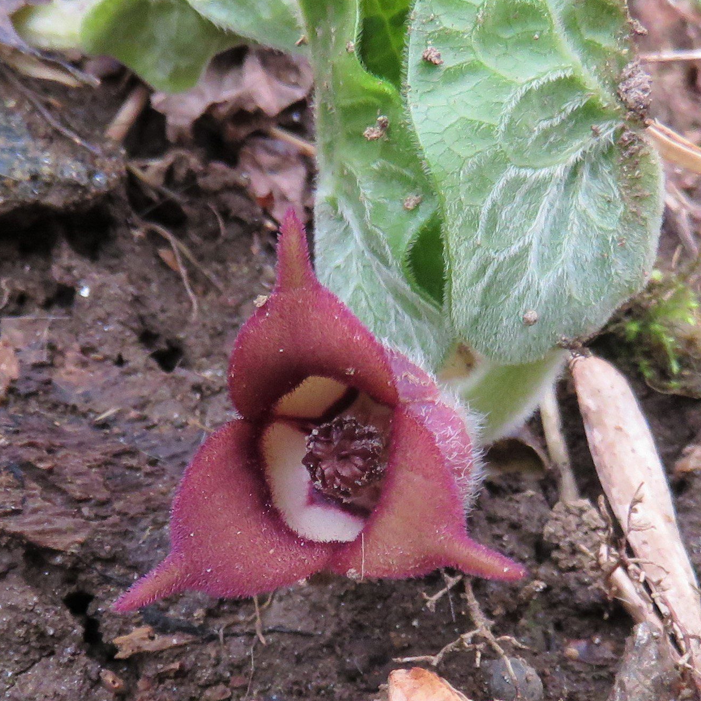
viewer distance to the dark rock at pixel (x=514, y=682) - 5 inches.
